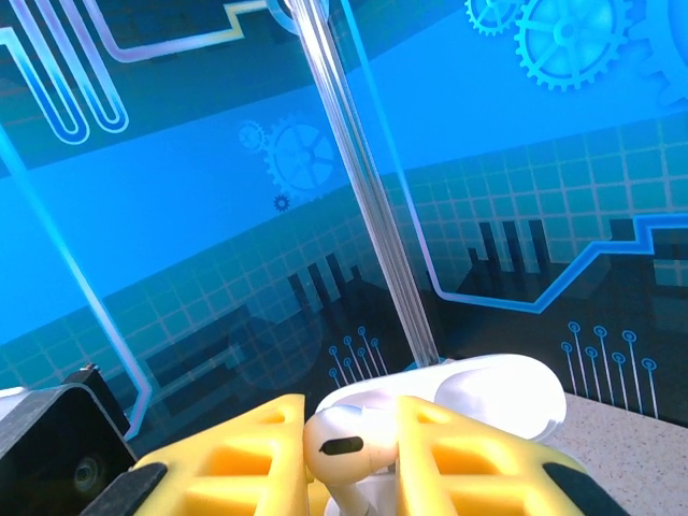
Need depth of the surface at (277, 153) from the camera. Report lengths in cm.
about 73.5 cm
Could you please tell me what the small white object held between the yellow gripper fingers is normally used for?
It is normally used for listening to audio in the ear.
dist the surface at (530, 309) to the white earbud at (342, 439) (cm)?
about 66.0 cm
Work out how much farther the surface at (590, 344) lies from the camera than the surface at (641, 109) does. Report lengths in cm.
about 16.6 cm
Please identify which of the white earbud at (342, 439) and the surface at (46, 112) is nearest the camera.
the white earbud at (342, 439)
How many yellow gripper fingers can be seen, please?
Two yellow fingers
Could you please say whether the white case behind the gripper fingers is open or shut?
The white case is open.
